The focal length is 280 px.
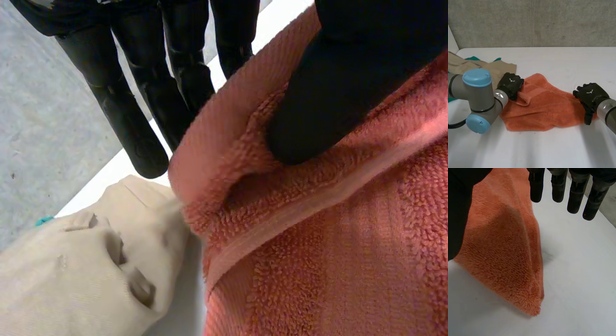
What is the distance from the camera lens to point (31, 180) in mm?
496

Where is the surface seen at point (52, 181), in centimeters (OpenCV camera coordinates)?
(-32.6, 2.1, 51.5)

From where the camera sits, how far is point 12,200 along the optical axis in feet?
1.586

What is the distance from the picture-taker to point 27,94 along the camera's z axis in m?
0.481

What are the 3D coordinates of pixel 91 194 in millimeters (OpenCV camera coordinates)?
(-229, 41, 472)

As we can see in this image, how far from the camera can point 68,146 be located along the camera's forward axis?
525 mm

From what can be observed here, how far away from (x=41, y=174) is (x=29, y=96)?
141 mm

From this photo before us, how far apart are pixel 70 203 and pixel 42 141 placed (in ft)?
0.415

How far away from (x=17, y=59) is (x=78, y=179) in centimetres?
23.2

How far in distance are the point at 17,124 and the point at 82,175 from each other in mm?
139

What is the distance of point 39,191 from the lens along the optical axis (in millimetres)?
506

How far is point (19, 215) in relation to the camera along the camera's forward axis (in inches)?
19.35

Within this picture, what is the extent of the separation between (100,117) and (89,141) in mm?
54

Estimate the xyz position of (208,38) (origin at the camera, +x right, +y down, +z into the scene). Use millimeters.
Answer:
(-38, -322, 665)

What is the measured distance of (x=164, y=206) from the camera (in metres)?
0.240

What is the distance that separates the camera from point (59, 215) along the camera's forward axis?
50.9 cm

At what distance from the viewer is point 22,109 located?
47.9cm

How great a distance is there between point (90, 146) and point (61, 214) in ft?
0.459
